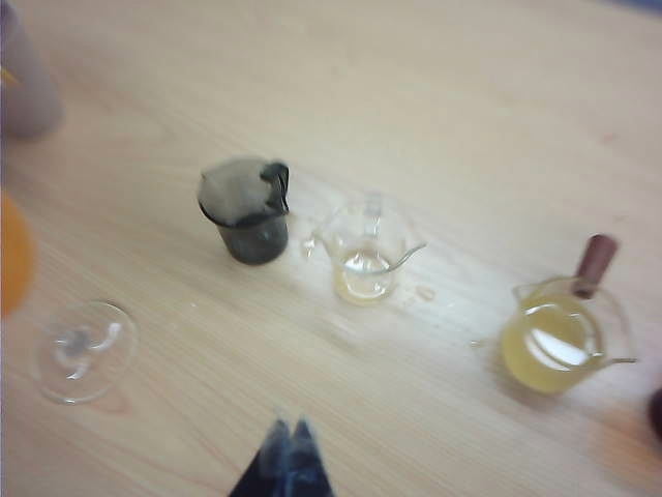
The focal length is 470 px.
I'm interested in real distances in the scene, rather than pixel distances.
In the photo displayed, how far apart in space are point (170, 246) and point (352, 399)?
18.5 centimetres

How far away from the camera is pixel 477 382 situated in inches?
12.58

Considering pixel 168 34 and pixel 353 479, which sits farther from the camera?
pixel 168 34

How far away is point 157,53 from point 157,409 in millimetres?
354

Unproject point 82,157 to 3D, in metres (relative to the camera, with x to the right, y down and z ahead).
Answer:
(-0.225, -0.079, 0.418)

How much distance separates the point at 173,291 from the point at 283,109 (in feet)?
0.653

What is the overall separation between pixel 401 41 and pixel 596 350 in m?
0.346

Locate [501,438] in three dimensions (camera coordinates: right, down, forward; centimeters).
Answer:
(10.5, 12.2, 30.2)

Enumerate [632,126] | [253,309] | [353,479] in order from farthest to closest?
[632,126]
[253,309]
[353,479]

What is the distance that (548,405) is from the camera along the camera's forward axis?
312mm

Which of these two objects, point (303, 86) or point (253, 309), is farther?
point (303, 86)

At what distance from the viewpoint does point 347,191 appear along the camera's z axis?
0.397 metres

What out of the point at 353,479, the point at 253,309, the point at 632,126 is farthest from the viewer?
the point at 632,126

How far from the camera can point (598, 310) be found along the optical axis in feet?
1.006

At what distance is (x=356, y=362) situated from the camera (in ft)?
1.073

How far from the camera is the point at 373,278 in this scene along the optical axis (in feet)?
1.175

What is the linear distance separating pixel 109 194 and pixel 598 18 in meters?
0.518

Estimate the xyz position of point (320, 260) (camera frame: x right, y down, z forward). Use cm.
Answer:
(-1.3, 1.0, 36.6)

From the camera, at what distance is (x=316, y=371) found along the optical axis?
1.065 feet

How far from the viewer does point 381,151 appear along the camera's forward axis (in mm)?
417

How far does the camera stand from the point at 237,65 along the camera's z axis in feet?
1.548

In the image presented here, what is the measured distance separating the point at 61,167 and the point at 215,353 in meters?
0.228
